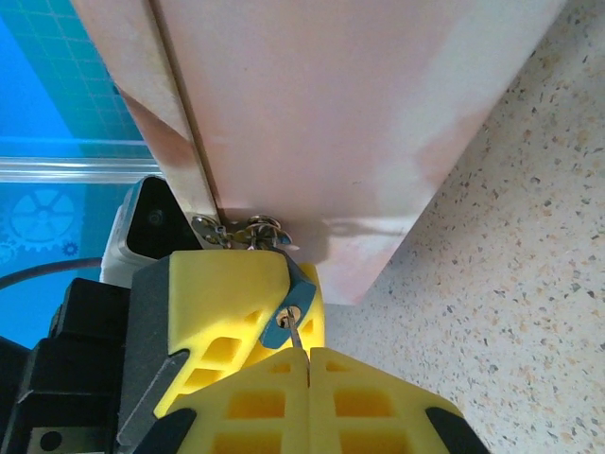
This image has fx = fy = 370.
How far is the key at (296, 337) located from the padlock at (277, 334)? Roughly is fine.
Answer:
roughly 7 mm
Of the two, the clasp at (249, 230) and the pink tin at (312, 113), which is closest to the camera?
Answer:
the pink tin
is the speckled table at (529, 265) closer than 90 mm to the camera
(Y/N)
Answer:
N
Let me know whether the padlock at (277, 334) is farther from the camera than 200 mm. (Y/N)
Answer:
N
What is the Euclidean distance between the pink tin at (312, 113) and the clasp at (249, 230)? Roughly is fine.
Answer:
roughly 55 mm
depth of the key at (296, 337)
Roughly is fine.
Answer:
roughly 110 mm
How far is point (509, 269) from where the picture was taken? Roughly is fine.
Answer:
roughly 156 mm
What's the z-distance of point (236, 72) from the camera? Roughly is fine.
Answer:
roughly 73 mm
